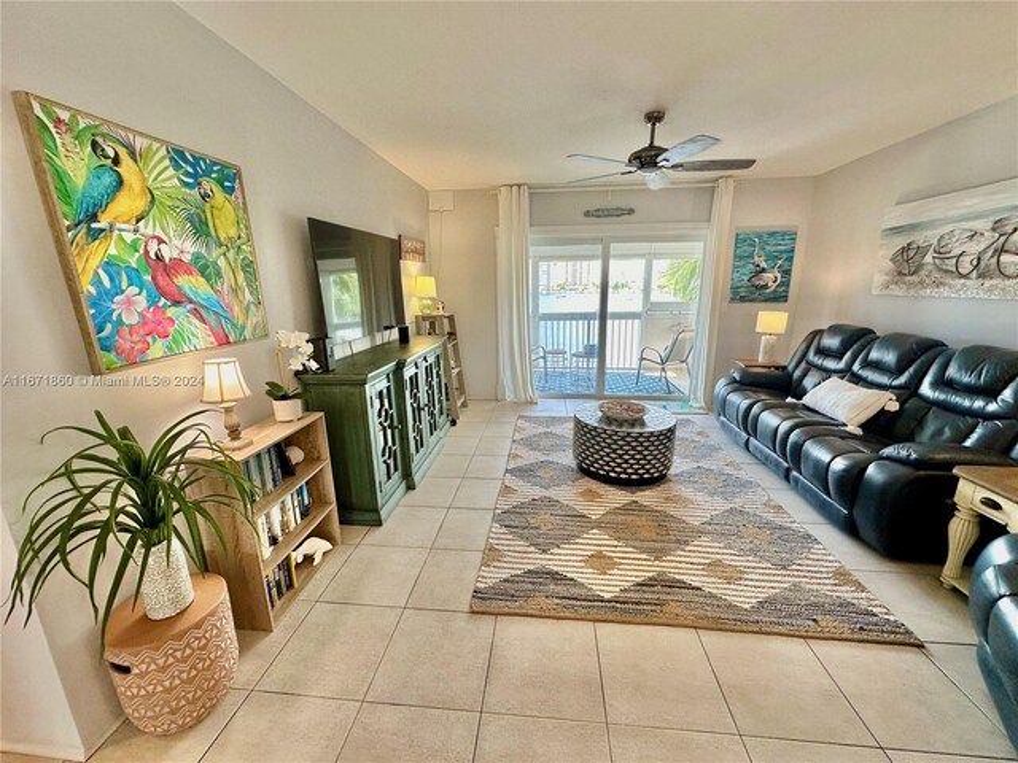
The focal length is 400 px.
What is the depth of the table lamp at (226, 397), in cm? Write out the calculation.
Opposite edges: (226, 357), (228, 449)
True span ≈ 35.7 cm
Apparent span = sqrt((228 - 226)^2 + (449 - 357)^2) = 92 px
Distance from the camera = focal length * true span / apparent span = 400 * 35.7 / 92 = 155.2 cm
